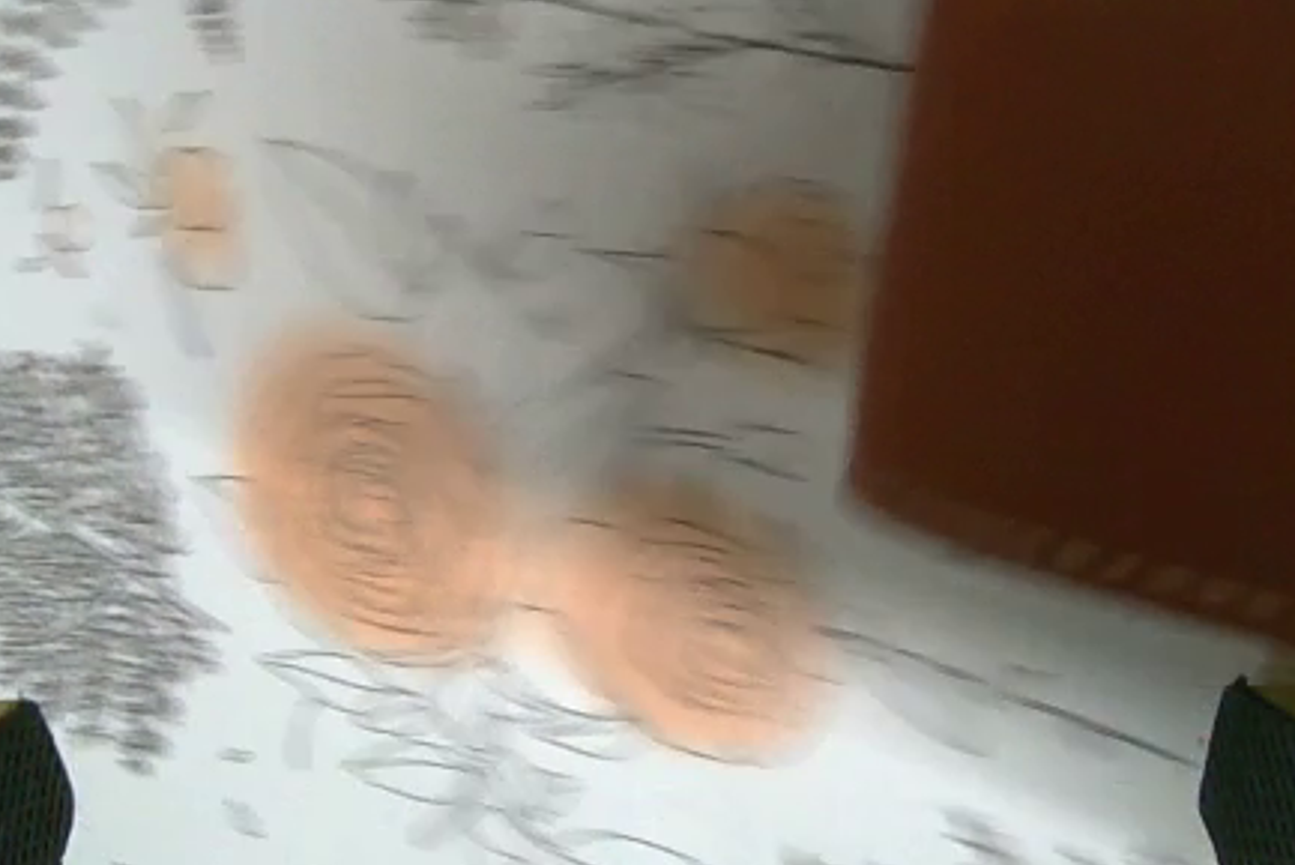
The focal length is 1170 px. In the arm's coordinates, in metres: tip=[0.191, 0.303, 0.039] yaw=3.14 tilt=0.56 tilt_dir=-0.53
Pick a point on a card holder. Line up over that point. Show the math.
Card holder: pixel (1275, 94)
Going straight down, the gripper lands at: (762, 620)
Gap right in the picture ≈ 0.042 m
Gap up in the picture ≈ 0.050 m
Picture right, in the arm's axes = (cos(yaw), sin(yaw)) = (cos(3.14), sin(3.14)) = (-1.000, 0.002)
Picture up, in the arm's axes = (-sin(yaw), cos(yaw)) = (-0.002, -1.000)
Move = gap right · picture right + gap up · picture up = 0.042 · (-1.000, 0.002) + 0.050 · (-0.002, -1.000) = (-0.042, -0.050) m
Goal = tip + move = (0.191, 0.303) + (-0.042, -0.050) = (0.149, 0.253) m
Distance to move = √((-0.042)² + (-0.050)²) = 0.065 m
Already lined up (within 0.02 m)? 0.065 ≥ 0.02, so no
